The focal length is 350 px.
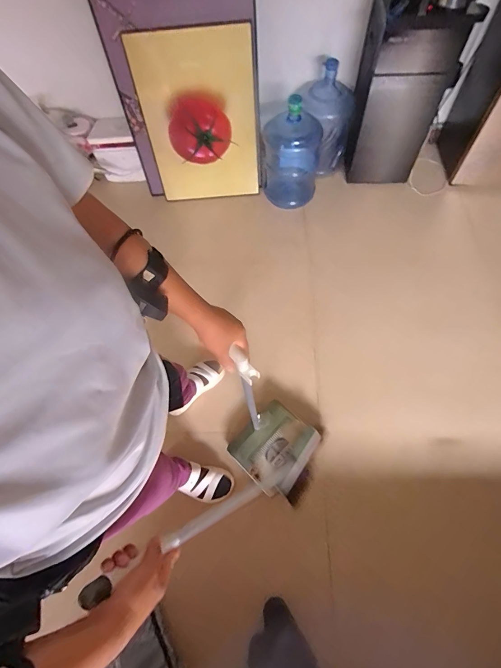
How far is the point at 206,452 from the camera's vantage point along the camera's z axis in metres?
1.289

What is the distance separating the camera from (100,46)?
1414mm

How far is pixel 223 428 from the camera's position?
1354 millimetres

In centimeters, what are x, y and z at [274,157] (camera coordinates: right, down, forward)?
(11.4, -84.9, 165.8)

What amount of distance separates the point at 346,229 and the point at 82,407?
1.929 meters

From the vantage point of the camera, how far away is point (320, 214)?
1974 mm

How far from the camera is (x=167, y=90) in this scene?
1504 millimetres

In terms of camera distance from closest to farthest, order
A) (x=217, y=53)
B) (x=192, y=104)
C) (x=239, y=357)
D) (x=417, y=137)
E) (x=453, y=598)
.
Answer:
1. (x=239, y=357)
2. (x=453, y=598)
3. (x=217, y=53)
4. (x=192, y=104)
5. (x=417, y=137)

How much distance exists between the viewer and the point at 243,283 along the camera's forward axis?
178.3 centimetres

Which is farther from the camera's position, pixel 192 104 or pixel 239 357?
pixel 192 104

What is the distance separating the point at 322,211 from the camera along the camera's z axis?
1969 millimetres

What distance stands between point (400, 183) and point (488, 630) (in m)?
1.940

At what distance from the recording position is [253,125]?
1547 mm

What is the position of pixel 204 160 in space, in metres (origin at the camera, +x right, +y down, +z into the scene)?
(-0.227, -0.853, 1.696)

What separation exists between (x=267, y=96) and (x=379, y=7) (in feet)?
2.043

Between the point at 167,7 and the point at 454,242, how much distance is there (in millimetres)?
1562

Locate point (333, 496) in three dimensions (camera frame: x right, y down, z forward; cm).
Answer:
(36.1, 70.8, 150.2)

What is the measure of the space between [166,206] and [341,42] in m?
1.119

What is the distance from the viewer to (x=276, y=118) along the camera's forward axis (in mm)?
1546

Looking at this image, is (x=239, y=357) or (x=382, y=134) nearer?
(x=239, y=357)

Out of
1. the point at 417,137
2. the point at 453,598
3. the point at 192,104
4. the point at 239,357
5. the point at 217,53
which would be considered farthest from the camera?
the point at 417,137

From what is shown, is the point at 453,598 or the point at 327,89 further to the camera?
the point at 327,89

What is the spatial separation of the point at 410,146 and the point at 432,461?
1.510 metres
